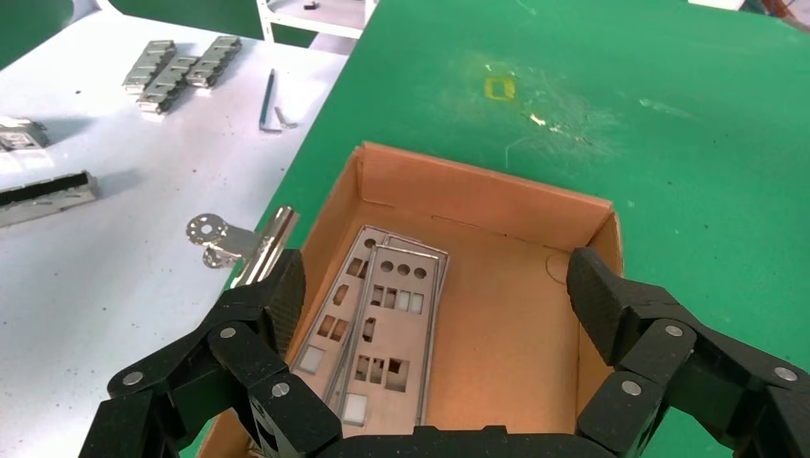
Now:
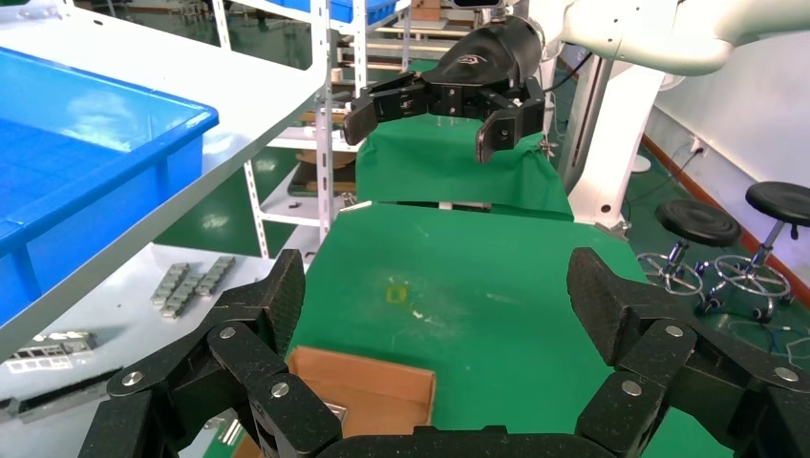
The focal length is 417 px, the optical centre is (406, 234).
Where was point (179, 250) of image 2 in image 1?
[157, 24]
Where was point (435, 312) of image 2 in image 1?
[565, 119]
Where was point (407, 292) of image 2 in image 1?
[516, 87]
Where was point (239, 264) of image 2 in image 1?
[246, 50]
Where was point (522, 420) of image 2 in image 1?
[733, 290]
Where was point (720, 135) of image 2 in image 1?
out of view
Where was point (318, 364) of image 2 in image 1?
[398, 179]
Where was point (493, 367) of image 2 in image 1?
[670, 207]
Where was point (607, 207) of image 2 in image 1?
hidden
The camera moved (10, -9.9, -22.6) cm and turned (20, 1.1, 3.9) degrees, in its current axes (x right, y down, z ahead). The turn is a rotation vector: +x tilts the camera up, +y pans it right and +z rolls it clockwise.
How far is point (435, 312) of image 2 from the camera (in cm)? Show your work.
In image 1: (565, 119)
Lens distortion: small
Without the rotation = (565, 119) rotated by (-20, -1.1, -3.9) degrees = (547, 258)
Shift in x = 547 − 435 = 112 px
Pixels from centre = 547 − 406 = 141 px
Depth = (focal length × move right − pixels from centre × move ahead) ÷ shift = (417 × 10 − 141 × (-22.6)) ÷ 112 = (4170 − (-3186.6)) ÷ 112 = 7356.6 ÷ 112 = 65.7 cm
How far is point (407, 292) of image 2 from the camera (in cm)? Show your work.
In image 1: (516, 87)
Lens distortion: small
Without the rotation = (516, 87) rotated by (-20, -1.1, -3.9) degrees = (496, 232)
Shift in x = 496 − 407 = 89 px
Pixels from centre = 496 − 406 = 90 px
Depth = (focal length × move right − pixels from centre × move ahead) ÷ shift = (417 × 10 − 90 × (-22.6)) ÷ 89 = (4170 − (-2034)) ÷ 89 = 6204 ÷ 89 = 69.7 cm
